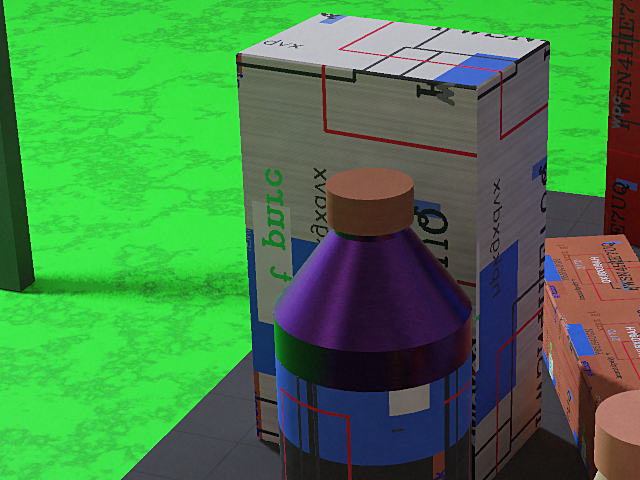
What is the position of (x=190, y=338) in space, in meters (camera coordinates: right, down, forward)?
(-0.176, 0.134, 2.157)

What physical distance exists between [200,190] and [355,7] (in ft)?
3.883

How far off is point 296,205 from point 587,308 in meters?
0.154

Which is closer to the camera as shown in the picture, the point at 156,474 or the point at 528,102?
the point at 528,102

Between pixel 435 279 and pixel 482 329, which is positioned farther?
pixel 482 329

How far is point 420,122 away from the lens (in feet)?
1.913

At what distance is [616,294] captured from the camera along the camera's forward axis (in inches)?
28.10

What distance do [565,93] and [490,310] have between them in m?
2.517

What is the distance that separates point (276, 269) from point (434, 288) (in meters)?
0.120

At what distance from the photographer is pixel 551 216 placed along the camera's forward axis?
901 millimetres

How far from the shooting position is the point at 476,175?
57.9 centimetres

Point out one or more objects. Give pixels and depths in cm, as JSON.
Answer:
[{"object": "bottle", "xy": [373, 346], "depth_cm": 52.5}]

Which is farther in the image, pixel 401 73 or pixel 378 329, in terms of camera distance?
pixel 401 73

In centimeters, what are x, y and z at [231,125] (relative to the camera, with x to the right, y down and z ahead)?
(-16.6, -21.4, 296.8)

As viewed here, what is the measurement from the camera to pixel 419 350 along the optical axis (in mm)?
528

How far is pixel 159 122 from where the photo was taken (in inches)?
118.03

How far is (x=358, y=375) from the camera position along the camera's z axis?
529mm

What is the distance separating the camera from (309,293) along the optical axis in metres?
0.539
